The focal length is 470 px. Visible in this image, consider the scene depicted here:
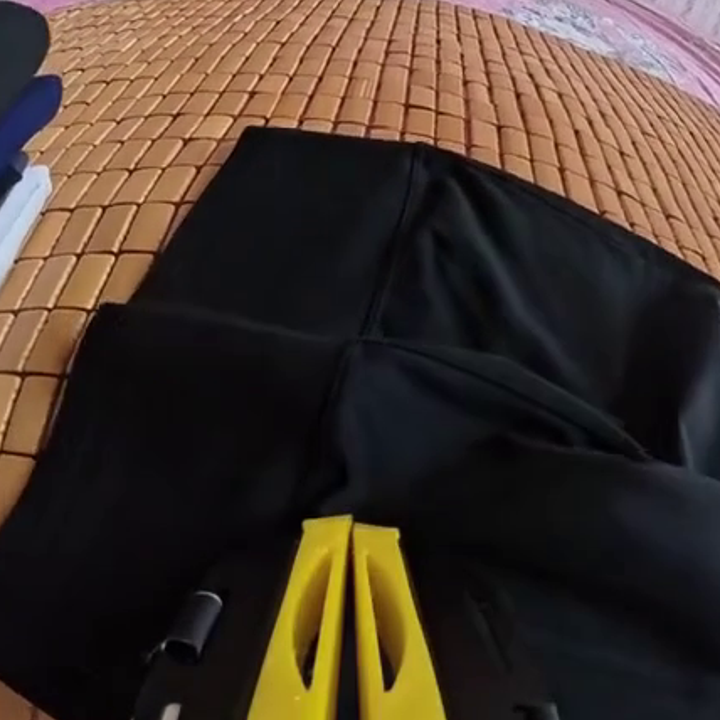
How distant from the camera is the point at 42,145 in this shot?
1.162 ft

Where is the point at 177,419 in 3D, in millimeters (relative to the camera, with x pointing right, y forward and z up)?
(-79, 197, -23)

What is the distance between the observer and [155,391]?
0.202 metres

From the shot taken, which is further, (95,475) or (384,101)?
(384,101)

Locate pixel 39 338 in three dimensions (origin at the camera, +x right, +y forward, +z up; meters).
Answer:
(-0.176, 0.234, 0.023)

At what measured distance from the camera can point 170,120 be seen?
14.58 inches

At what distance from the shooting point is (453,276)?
0.255 meters

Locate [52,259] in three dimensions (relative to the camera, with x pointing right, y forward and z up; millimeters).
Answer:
(-190, 270, 76)

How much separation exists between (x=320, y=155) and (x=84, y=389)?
20.4 centimetres

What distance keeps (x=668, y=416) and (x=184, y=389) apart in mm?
242

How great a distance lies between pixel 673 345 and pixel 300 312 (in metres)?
0.212

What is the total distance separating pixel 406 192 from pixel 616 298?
0.141m

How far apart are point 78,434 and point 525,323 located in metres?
0.225

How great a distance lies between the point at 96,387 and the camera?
0.205 metres

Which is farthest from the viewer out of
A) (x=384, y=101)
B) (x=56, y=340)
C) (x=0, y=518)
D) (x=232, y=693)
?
(x=384, y=101)

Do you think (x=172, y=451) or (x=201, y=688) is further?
(x=172, y=451)

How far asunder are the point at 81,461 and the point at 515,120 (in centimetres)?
44.0

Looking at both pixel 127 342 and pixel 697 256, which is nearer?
pixel 127 342

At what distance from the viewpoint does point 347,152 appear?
1.021 ft

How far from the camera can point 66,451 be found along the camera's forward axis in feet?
0.622

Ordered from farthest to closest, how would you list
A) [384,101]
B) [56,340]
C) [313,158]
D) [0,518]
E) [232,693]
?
1. [384,101]
2. [313,158]
3. [56,340]
4. [0,518]
5. [232,693]

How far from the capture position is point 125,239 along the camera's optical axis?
10.92 inches

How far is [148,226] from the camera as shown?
284 millimetres
